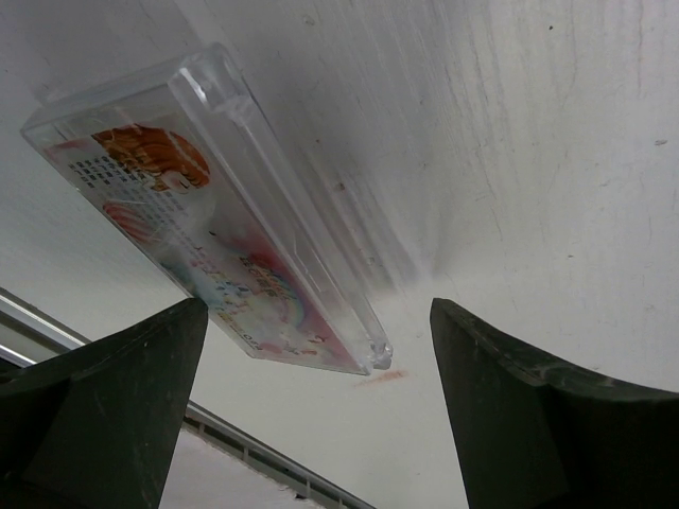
In a straight line, how far is the case from the fingertips?
7.9 centimetres
